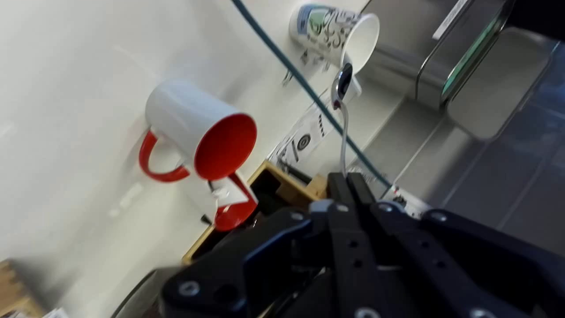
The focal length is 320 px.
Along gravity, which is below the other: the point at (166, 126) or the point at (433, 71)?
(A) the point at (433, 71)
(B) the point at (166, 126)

B

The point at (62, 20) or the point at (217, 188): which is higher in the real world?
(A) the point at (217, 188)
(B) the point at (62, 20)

A

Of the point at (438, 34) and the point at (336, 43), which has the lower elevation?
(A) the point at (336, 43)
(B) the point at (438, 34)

A

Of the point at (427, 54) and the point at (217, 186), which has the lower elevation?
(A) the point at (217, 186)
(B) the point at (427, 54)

A

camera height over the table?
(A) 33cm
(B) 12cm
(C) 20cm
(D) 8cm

A

